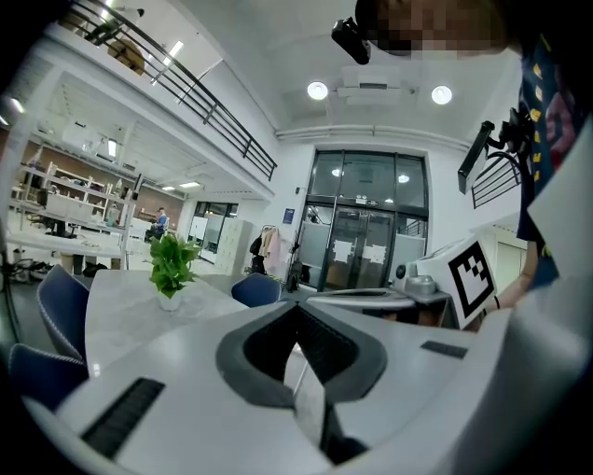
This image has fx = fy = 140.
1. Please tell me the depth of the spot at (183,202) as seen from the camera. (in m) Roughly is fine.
5.61 m
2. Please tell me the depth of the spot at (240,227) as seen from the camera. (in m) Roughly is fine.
3.99 m
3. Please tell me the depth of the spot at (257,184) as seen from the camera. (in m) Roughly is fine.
3.62 m
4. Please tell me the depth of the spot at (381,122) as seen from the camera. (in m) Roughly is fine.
3.07 m
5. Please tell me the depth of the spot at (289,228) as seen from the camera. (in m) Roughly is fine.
3.94 m
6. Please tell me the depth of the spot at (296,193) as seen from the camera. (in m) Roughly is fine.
4.04 m
